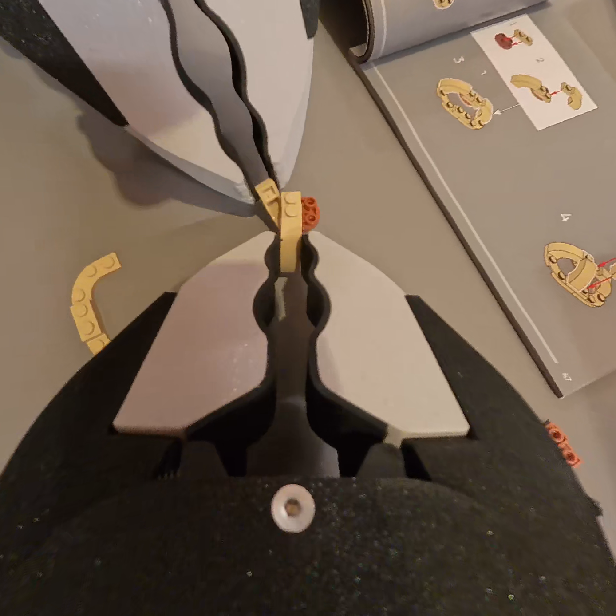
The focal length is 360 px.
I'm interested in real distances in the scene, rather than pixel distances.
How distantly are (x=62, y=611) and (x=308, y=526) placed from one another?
0.097 feet

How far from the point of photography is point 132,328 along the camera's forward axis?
8.3cm

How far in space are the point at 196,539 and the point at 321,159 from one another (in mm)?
162

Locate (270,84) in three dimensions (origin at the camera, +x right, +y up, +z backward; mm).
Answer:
(-12, 73, -106)

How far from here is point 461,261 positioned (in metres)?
0.17

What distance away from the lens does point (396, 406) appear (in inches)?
2.82

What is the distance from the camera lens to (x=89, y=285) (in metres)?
0.15

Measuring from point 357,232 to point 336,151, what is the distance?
1.77 inches

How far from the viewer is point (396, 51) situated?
173 millimetres

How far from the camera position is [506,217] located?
0.558ft

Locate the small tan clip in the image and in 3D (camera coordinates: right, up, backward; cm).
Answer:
(268, 196), at (-1.6, 4.7, -14.0)

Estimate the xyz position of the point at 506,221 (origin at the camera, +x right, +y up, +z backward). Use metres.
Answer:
(0.094, 0.042, -0.170)

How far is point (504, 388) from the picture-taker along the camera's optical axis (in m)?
0.08

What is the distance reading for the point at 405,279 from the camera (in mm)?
164

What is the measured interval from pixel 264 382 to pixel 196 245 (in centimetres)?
10.5

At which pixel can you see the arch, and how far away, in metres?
[290, 232], 0.132 metres
